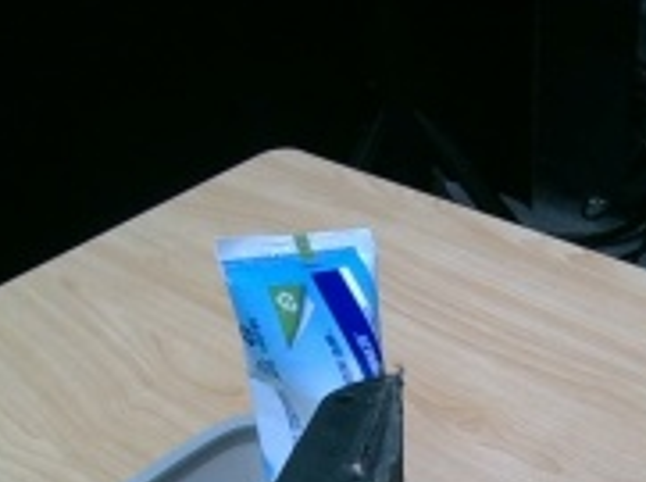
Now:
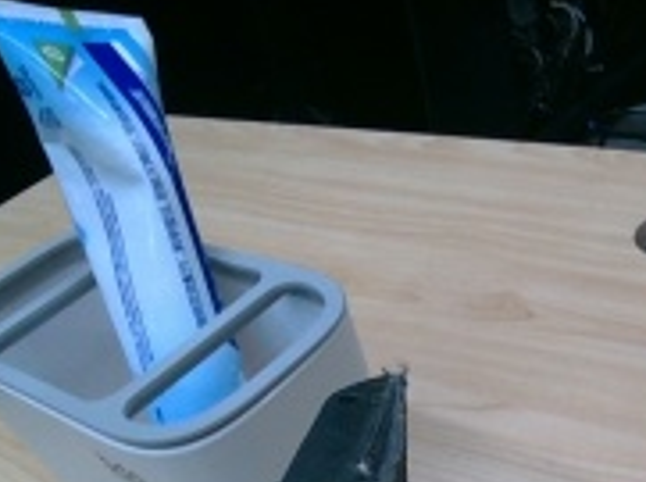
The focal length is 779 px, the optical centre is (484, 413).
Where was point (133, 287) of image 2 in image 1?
out of view
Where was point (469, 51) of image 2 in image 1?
[589, 82]
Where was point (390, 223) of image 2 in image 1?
[531, 355]
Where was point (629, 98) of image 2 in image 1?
out of view
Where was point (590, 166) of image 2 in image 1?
out of view
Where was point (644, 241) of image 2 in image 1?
out of view
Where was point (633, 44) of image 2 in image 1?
out of view
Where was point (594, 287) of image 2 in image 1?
out of view
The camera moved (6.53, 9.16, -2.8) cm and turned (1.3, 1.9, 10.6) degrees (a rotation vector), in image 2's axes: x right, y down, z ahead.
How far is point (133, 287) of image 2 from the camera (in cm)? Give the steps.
Same point in image 1: out of view, so can't triangulate
Depth by eye: about 24.8 cm
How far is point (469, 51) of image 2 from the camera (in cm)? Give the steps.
Same point in image 1: (589, 82)
Lens distortion: small
With the camera's turn undone = (589, 82) rotated by (-1.3, -1.9, -10.6) degrees = (502, 92)
Parallax in y = 92 - 51 = 41 px
Pixels from centre = 92 - 413 = -321 px
Depth = (focal length * move down - pixels from centre * move ahead) / parallax = (779 * 9.16 - (-321) * (-2.8)) / 41 = (7135.64 - 898.8) / 41 = 6236.84 / 41 = 152.1 cm
